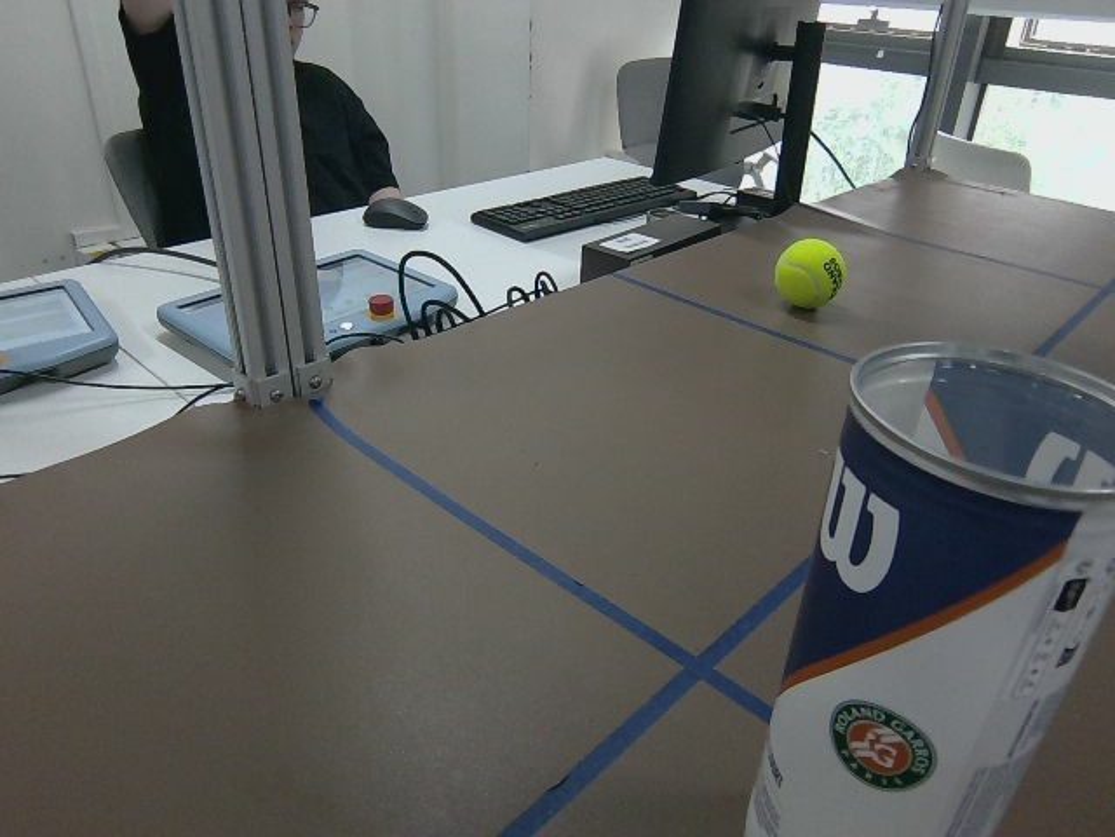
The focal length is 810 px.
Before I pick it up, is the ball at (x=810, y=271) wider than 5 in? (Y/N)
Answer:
N
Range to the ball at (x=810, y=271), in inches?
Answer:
approximately 30.9 in
